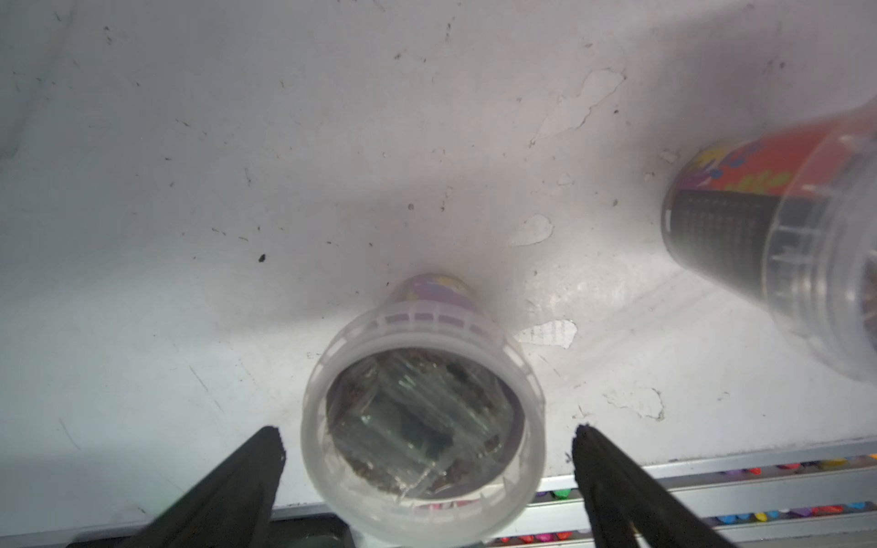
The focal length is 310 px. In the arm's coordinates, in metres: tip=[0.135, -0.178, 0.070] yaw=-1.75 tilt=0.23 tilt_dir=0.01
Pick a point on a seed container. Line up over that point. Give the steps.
Seed container: pixel (423, 417)
Going straight down, the gripper lands at: (431, 444)
Gap right in the image ≈ -0.002 m
Gap up in the image ≈ 0.013 m
Image right, in the arm's axes = (cos(yaw), sin(yaw)) = (cos(-1.75), sin(-1.75)) = (-0.178, -0.984)
Image up, in the arm's axes = (-sin(yaw), cos(yaw)) = (0.984, -0.178)
Move = gap right × image right + gap up × image up = -0.002 × (-0.178, -0.984) + 0.013 × (0.984, -0.178) = (0.013, 0.000) m
Goal = tip + move = (0.135, -0.178) + (0.013, 0.000) = (0.148, -0.178) m
Distance to move = √(0.013² + 0.000²) = 0.013 m
Lined up already (within 0.02 m)? 0.013 < 0.02, so yes
